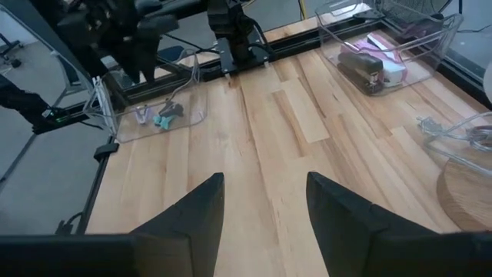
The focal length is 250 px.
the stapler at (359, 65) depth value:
20 inches
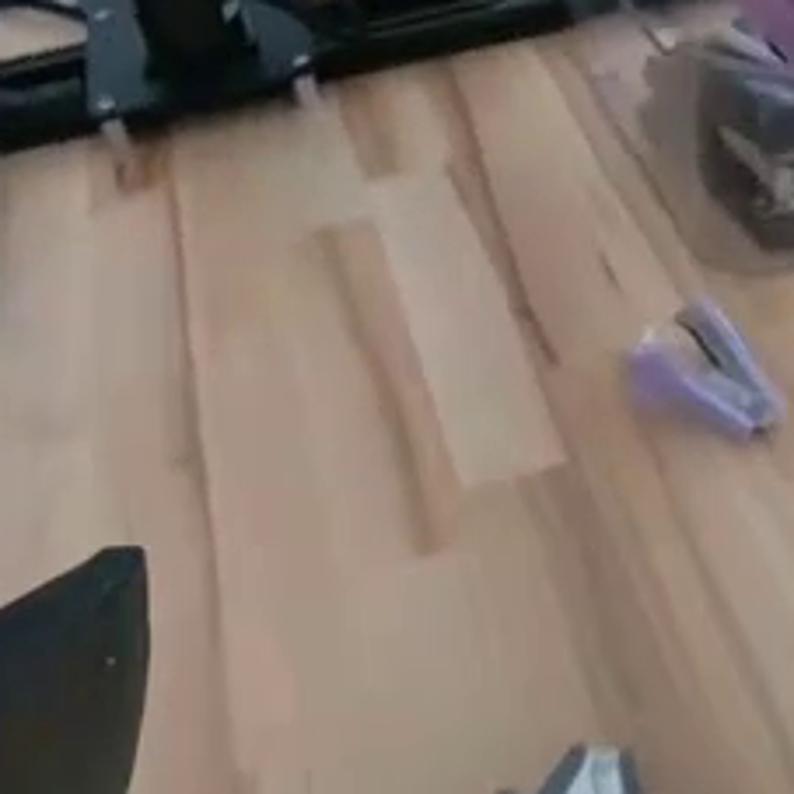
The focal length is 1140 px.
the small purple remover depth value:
17 inches
